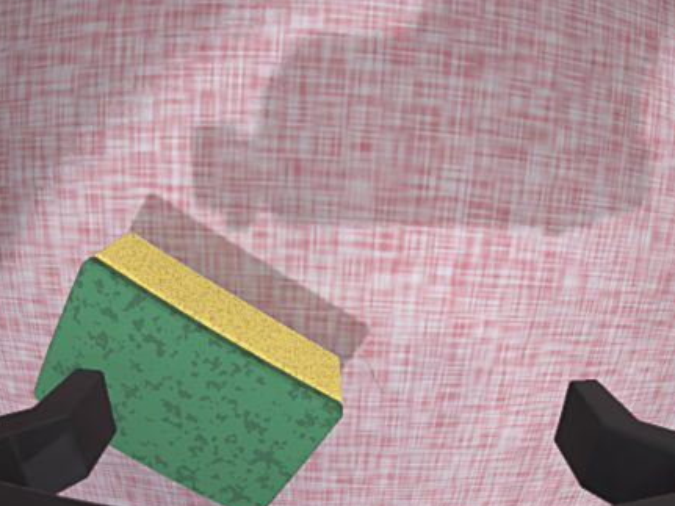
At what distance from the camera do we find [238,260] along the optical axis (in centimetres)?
17.7

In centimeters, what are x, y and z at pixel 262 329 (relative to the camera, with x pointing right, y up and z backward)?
(-2.6, -2.7, -16.8)

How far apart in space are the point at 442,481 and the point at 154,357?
14.5 centimetres

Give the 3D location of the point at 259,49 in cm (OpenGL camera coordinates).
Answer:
(-2.7, 7.0, -15.7)

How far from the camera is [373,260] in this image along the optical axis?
17.8 cm

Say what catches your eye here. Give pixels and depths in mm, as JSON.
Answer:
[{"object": "sponge", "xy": [194, 375], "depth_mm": 146}]

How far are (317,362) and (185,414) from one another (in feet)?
0.163

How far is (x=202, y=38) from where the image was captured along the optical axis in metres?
0.155

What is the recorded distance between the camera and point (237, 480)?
158 millimetres

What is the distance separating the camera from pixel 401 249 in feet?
0.583

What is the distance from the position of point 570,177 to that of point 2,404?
272mm

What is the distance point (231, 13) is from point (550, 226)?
0.461 feet

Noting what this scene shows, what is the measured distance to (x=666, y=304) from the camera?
188 millimetres

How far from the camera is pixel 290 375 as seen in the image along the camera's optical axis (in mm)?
151

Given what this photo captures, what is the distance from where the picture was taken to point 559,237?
0.584 feet
